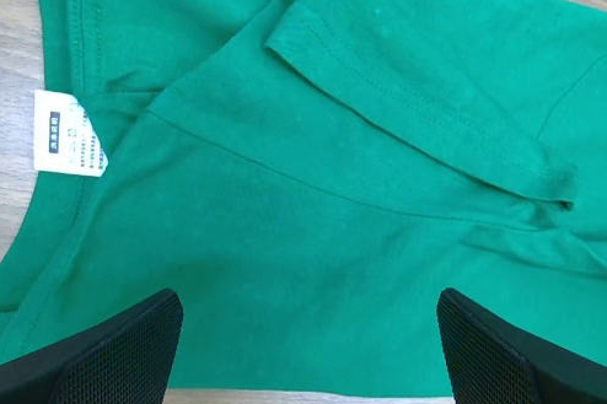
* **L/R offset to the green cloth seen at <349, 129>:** 17 mm right
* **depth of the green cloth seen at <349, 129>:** 227 mm
